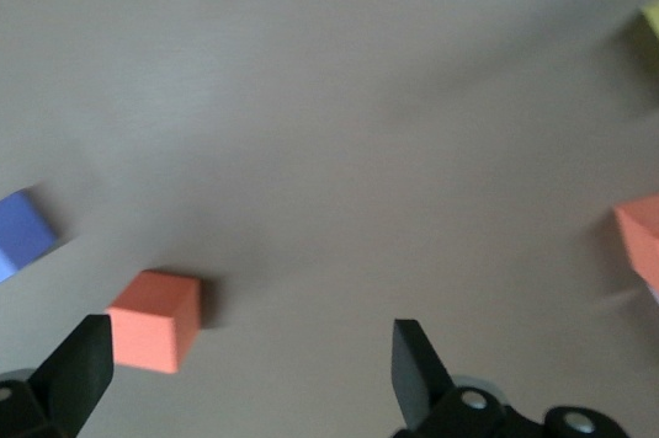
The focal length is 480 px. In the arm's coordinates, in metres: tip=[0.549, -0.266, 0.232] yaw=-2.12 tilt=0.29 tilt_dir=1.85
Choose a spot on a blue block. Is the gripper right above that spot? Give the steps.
Blue block: pixel (6, 236)
Going straight down, the gripper lands at: (327, 152)
Offset right in the picture ~ -0.283 m
Offset up in the picture ~ -0.075 m
Picture right, in the arm's axes = (cos(yaw), sin(yaw)) = (cos(-2.12), sin(-2.12)) = (-0.522, -0.853)
Picture up, in the arm's axes = (-sin(yaw), cos(yaw)) = (0.853, -0.522)
Move = offset right * picture right + offset up * picture up = -0.283 * (-0.522, -0.853) + (-0.075) * (0.853, -0.522) = (0.084, 0.281) m
Target = tip + move = (0.549, -0.266) + (0.084, 0.281) = (0.633, 0.015) m
Length of the move = sqrt(0.084**2 + 0.281**2) = 0.293 m
Lined up (within 0.02 m)? 0.293 >= 0.02, so no
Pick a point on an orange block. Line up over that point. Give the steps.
Orange block: pixel (154, 316)
Going straight down, the gripper lands at: (327, 152)
Offset right in the picture ~ -0.137 m
Offset up in the picture ~ -0.130 m
Picture right, in the arm's axes = (cos(yaw), sin(yaw)) = (cos(-2.12), sin(-2.12)) = (-0.522, -0.853)
Picture up, in the arm's axes = (-sin(yaw), cos(yaw)) = (0.853, -0.522)
Move = offset right * picture right + offset up * picture up = -0.137 * (-0.522, -0.853) + (-0.130) * (0.853, -0.522) = (-0.039, 0.185) m
Target = tip + move = (0.549, -0.266) + (-0.039, 0.185) = (0.510, -0.081) m
Length of the move = sqrt((-0.039)**2 + 0.185**2) = 0.189 m
Lined up already (within 0.02 m)? 0.189 >= 0.02, so no
